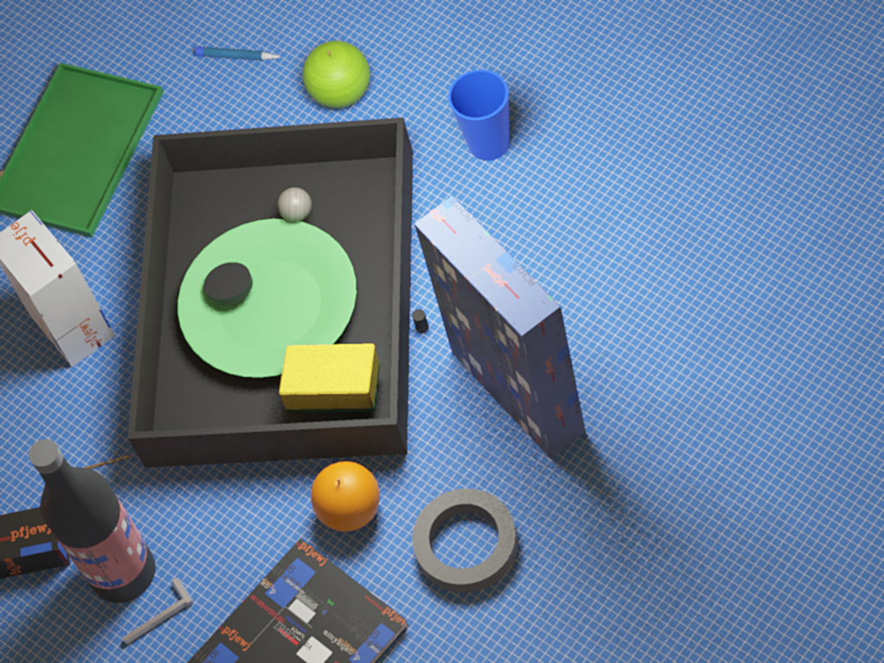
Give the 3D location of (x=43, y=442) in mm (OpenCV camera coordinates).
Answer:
(-396, 110, 2315)

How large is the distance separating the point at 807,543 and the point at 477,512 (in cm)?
35.6

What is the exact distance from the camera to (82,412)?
267.5cm

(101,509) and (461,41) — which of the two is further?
(461,41)

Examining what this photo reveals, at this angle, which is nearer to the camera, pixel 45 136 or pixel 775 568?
pixel 775 568

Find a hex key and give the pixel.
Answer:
(164, 614)

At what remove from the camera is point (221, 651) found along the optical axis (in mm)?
2492

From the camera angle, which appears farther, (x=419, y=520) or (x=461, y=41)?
(x=461, y=41)

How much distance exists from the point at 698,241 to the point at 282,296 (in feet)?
1.590

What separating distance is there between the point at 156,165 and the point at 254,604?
55.4cm

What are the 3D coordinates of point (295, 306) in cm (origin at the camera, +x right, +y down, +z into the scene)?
(-16.9, -2.8, 269.4)

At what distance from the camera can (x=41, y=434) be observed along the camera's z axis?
266.8 cm

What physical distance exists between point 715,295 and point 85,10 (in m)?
0.906

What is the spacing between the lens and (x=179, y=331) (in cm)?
270.5

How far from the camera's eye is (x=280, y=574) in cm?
252.5

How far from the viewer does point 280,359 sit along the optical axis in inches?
104.47

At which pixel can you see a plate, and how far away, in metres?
[278,299], 2.702 metres

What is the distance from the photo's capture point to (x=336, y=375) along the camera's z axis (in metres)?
2.567

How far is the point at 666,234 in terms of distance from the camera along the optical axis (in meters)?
2.679
